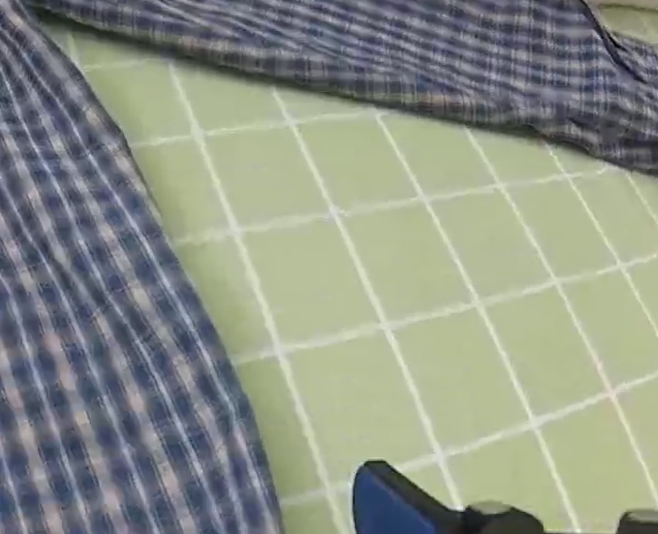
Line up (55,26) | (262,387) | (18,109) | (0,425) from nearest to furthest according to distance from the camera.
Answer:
1. (0,425)
2. (262,387)
3. (18,109)
4. (55,26)

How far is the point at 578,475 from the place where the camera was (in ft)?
0.748

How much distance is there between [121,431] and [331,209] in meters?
0.114

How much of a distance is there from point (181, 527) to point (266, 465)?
0.028 m

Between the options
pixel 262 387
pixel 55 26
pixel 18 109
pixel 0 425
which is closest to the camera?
pixel 0 425

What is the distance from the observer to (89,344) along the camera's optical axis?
0.208 m

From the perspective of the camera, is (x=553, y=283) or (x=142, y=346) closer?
(x=142, y=346)

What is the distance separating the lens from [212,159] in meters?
0.265

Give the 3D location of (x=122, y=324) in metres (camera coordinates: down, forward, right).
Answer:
(0.017, 0.209, -0.062)

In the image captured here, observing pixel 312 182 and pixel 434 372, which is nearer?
pixel 434 372

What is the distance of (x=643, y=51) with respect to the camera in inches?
14.05

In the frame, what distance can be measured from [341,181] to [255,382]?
3.59 inches

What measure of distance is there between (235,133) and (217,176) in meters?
0.024

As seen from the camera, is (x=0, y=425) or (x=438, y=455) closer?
(x=0, y=425)

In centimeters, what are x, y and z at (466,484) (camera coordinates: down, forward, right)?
(6.6, 21.7, 4.5)

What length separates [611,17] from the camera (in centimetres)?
40.9

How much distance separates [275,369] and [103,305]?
57 mm

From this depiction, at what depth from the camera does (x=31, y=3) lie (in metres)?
0.281

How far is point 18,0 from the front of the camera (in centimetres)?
27.9

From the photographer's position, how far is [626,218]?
305 millimetres

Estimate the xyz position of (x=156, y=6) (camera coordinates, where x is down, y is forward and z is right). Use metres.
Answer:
(-0.110, 0.282, -0.068)

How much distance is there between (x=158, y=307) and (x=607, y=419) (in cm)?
16.2

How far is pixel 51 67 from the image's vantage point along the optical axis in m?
0.247
